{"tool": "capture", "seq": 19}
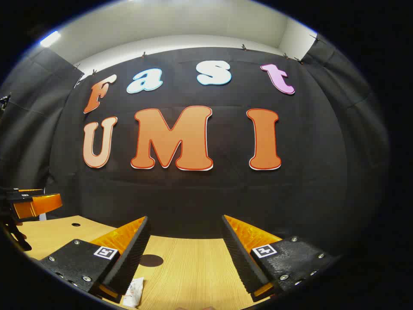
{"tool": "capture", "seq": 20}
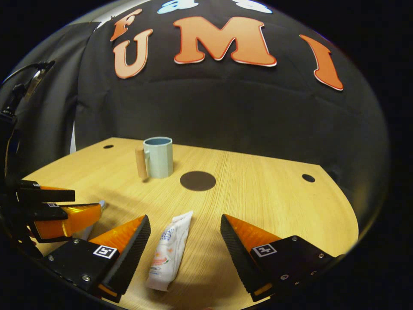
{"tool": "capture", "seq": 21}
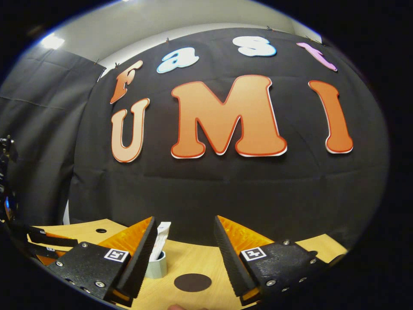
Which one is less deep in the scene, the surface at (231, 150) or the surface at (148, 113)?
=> surface at (231, 150)
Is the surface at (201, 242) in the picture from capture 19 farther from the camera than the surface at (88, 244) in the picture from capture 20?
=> Yes
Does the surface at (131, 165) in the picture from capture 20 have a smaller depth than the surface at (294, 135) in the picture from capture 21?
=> No
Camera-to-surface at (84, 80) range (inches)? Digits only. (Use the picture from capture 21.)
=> 20.5
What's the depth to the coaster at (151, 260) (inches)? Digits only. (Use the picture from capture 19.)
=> 12.4
